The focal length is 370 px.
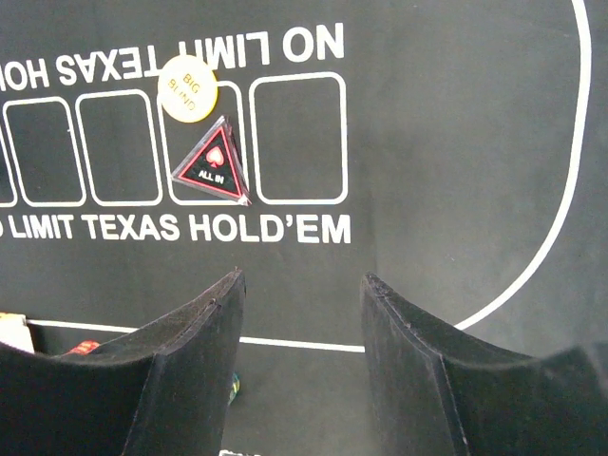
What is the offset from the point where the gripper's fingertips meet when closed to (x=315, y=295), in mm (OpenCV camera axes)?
(11, 34, 162)

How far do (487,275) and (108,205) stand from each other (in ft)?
1.059

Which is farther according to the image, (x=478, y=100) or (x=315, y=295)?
(x=315, y=295)

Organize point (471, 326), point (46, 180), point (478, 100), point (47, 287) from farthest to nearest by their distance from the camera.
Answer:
point (47, 287) → point (46, 180) → point (471, 326) → point (478, 100)

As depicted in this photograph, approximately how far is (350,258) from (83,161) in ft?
0.816

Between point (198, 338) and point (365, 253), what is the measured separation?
0.218 meters

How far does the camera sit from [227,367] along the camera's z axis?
0.119 m

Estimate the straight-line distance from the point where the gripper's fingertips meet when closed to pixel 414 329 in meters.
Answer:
0.067

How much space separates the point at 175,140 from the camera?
0.302 m

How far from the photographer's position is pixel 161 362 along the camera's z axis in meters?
0.065

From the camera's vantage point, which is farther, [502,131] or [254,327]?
[254,327]

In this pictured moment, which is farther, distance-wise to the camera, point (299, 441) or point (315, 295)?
point (299, 441)

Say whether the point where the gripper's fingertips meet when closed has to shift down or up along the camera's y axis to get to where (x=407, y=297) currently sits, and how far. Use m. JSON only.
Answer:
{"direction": "down", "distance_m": 0.032}

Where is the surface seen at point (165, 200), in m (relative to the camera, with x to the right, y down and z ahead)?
(-0.119, -0.026, 0.319)

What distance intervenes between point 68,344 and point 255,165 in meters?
0.287

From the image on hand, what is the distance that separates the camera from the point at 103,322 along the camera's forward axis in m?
0.371

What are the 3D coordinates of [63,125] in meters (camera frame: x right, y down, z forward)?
(-0.211, -0.092, 0.322)

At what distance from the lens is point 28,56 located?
31.2 cm

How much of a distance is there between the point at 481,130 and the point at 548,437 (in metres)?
0.248

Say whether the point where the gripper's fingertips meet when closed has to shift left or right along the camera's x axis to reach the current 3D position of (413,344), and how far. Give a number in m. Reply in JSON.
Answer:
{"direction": "right", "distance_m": 0.025}

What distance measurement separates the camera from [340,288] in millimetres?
304

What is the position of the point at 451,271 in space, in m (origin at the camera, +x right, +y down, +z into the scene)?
(0.111, 0.030, 0.281)

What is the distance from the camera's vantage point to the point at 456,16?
23.8 centimetres

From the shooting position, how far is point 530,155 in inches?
9.80

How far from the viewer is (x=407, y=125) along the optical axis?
0.857 ft

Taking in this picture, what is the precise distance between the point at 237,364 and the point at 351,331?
116 millimetres

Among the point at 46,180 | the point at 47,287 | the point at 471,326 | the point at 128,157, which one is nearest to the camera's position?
the point at 471,326
